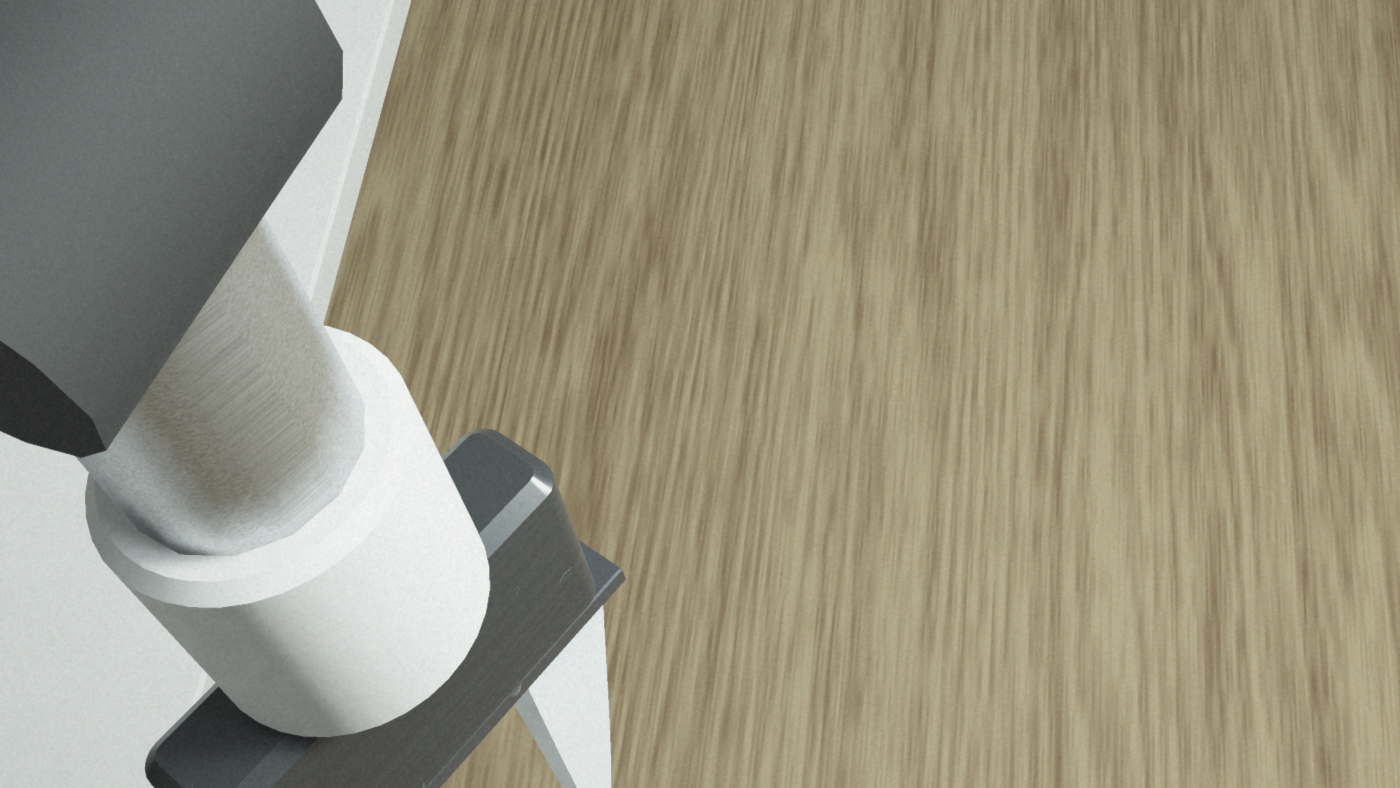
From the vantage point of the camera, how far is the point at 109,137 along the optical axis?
6.72 inches

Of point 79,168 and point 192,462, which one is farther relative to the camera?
point 192,462

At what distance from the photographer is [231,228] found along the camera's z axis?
0.191 m

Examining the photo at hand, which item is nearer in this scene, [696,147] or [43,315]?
[43,315]

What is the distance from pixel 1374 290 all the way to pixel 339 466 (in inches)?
52.66

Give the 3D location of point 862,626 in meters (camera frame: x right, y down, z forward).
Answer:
(0.134, 0.191, 1.230)

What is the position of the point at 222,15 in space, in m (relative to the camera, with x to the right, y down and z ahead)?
(-0.058, -0.046, 0.181)

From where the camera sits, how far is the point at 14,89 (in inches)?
6.52

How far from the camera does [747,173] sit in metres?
1.418

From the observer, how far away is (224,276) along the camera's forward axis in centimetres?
20.0

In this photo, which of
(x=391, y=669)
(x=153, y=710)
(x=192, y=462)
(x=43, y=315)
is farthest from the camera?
(x=153, y=710)

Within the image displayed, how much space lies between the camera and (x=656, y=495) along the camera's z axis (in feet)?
4.180

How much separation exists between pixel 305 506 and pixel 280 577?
0.012 metres

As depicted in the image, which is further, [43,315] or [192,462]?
[192,462]

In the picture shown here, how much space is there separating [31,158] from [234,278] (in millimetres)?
40

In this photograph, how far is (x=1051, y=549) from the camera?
1264 mm

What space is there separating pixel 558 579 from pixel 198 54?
0.571 ft

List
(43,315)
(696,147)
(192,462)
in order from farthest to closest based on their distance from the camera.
(696,147) > (192,462) > (43,315)

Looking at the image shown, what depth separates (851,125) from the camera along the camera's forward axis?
1445 mm

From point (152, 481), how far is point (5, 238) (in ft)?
0.208

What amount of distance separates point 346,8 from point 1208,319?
0.904 metres

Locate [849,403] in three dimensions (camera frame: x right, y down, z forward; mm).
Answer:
(132, 8, 1317)

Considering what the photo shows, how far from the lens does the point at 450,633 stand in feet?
0.898
